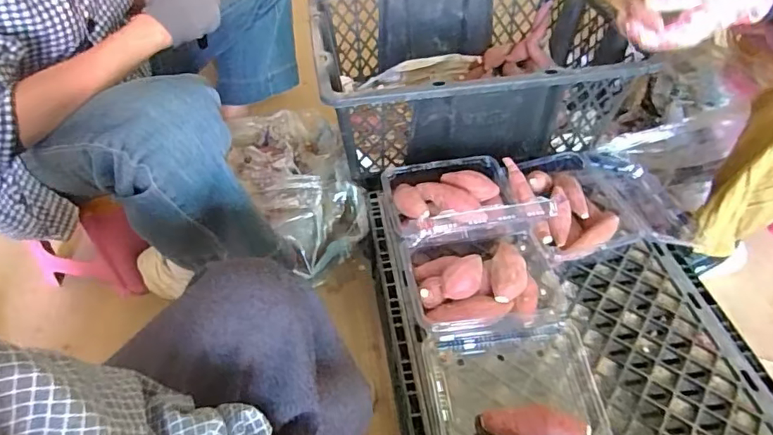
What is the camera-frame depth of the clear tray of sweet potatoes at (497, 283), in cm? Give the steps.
Opposite edges: (416, 293), (556, 275)
True size parallel to the image plane: about 17.5 cm
Size in pixels = sqrt((556 - 416)^2 + (293 - 275)^2) = 141 px
Focal length: about 520 px
Distance = focal length * true size / size in pixels = 520 * 17.5 / 141 = 64.5 cm
